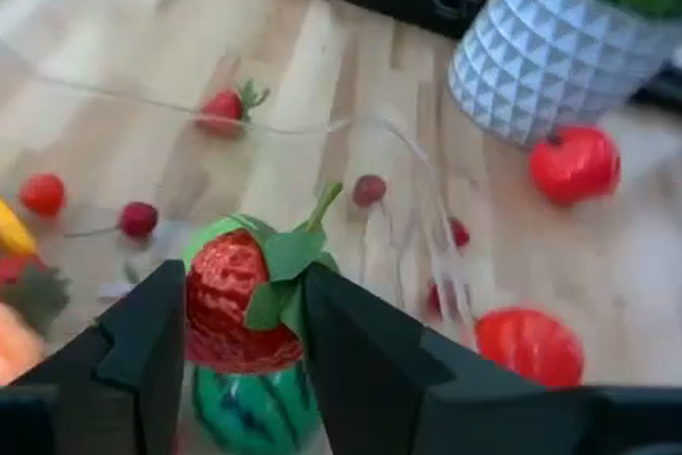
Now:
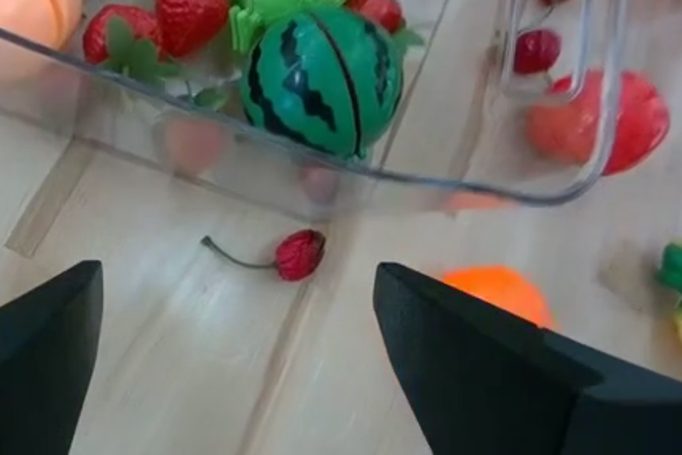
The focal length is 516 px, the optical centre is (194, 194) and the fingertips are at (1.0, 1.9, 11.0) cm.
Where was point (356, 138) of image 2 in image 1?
[293, 444]
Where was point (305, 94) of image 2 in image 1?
[239, 413]
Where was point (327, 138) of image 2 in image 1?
[268, 449]
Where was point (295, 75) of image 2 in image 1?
[228, 399]
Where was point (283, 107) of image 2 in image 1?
[222, 424]
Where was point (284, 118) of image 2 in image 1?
[227, 436]
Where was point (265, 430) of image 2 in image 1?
out of view
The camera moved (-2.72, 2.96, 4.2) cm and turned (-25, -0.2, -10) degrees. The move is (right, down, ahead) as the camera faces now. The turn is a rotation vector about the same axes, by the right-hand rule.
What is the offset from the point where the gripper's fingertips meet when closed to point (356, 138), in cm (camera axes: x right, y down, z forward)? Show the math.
In image 1: (293, 444)
Lens distortion: small
With the camera's turn undone = (293, 444) rotated by (25, 0.2, 10) degrees = (263, 214)
Parallax in x = 263 - 356 = -93 px
Pixels from centre = 263 - 194 = 69 px
Depth = (focal length * move right - pixels from centre * move ahead) / parallax = (516 * (-2.72) - 69 * 4.2) / (-93) = (-1403.52 - 289.8) / (-93) = -1693.32 / (-93) = 18.2 cm
Right of the camera = (x - centre x) * depth / focal length = (356 - 194) * 18.2 / 516 = 5.7 cm
Down from the camera = (y - centre y) * depth / focal length = (138 - 194) * 18.2 / 516 = -2.0 cm
Offset = (right, down, depth) - fingertips = (5.7, -2.0, 18.2) - (1.0, 1.9, 11.0) = (4.7, -3.9, 7.2) cm
Between the fingers? no
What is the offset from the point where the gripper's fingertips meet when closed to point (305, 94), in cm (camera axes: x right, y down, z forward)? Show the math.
In image 1: (239, 413)
Lens distortion: small
With the camera's turn undone = (239, 413) rotated by (25, 0.2, 10) degrees = (220, 181)
Parallax in y = 181 - 94 = 87 px
Pixels from centre = 181 - 194 = -13 px
Depth = (focal length * move down - pixels from centre * move ahead) / parallax = (516 * 2.96 - (-13) * 4.2) / 87 = (1527.36 - (-54.6)) / 87 = 1581.96 / 87 = 18.2 cm
Right of the camera = (x - centre x) * depth / focal length = (305 - 194) * 18.2 / 516 = 3.9 cm
Down from the camera = (y - centre y) * depth / focal length = (94 - 194) * 18.2 / 516 = -3.5 cm
Offset = (right, down, depth) - fingertips = (3.9, -3.5, 18.2) - (1.0, 1.9, 11.0) = (2.9, -5.4, 7.2) cm
Between the fingers? no
